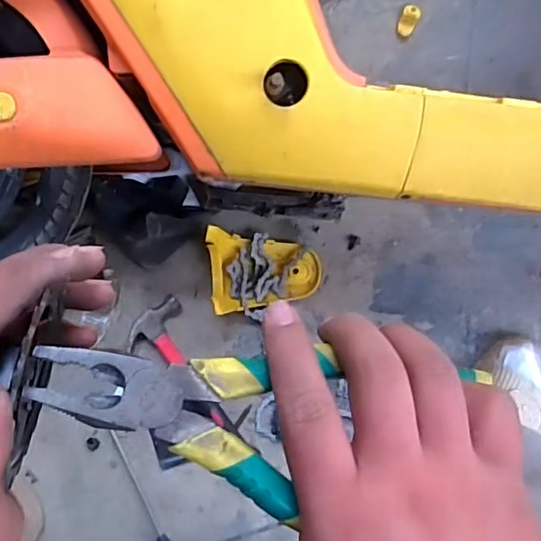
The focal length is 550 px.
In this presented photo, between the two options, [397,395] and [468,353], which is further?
[468,353]

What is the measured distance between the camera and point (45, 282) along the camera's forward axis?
194 millimetres

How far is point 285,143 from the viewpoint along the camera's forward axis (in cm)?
55.0

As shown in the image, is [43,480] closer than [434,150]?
No

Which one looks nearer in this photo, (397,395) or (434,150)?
(397,395)

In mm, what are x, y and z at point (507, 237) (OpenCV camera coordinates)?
(325, -44, 826)

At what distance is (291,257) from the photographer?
77.1 cm

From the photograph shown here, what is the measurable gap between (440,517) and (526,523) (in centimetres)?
3.5

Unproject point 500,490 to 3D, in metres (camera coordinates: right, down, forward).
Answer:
(0.082, 0.081, 0.211)

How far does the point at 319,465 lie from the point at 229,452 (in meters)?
0.035

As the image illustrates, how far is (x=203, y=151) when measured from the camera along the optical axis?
550mm

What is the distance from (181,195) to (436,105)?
353mm

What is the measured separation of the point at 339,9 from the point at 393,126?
1.253 ft

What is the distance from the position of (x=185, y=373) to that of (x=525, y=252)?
0.728 m

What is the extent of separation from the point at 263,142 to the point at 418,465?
0.398 metres

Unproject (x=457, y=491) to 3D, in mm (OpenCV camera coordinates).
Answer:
(66, 80, 207)

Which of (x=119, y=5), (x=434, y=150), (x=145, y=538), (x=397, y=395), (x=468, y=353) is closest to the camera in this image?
(x=397, y=395)

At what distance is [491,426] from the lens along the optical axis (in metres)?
0.221

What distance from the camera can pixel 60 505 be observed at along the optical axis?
71.8cm

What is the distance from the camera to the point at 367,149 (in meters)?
0.553

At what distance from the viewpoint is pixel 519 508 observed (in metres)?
0.212

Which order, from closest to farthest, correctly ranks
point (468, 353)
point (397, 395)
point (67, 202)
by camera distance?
1. point (397, 395)
2. point (67, 202)
3. point (468, 353)

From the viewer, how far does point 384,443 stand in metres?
0.206
